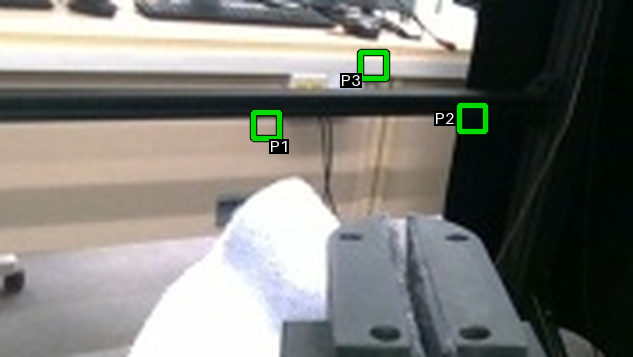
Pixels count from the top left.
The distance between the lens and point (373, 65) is 5.3 feet.
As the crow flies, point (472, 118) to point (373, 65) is 0.9 feet.
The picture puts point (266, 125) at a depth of 5.3 feet.
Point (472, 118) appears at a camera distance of 4.8 feet.
